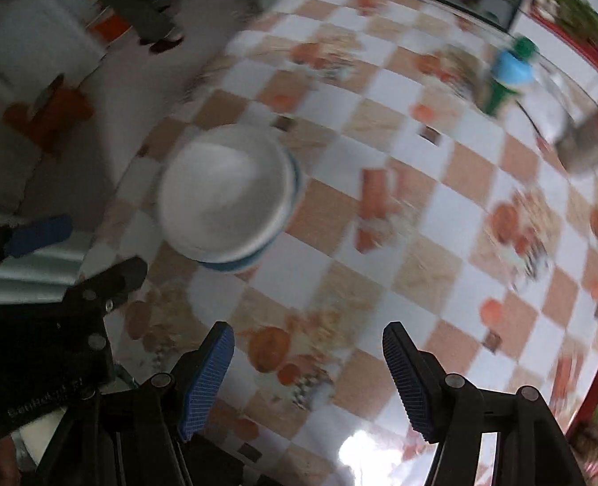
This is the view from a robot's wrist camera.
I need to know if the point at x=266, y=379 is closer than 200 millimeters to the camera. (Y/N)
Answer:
N
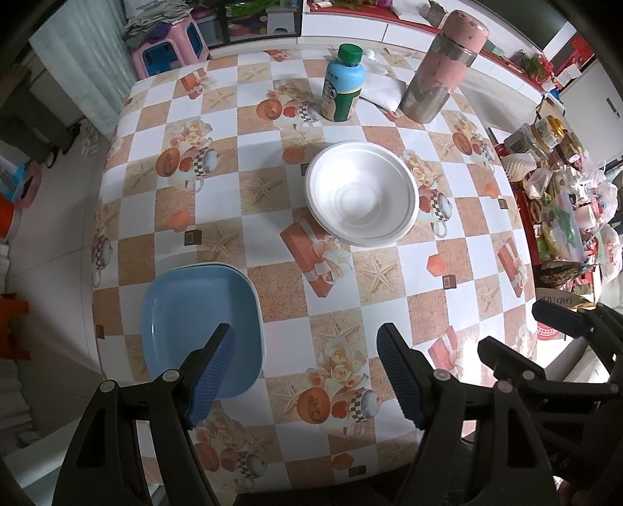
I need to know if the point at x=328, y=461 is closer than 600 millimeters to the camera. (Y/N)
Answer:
Y
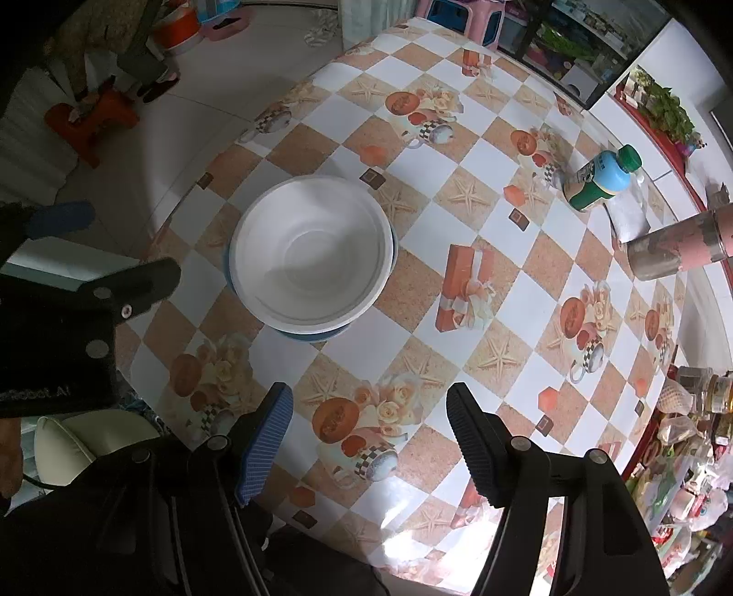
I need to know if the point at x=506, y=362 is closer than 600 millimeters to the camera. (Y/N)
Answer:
Y
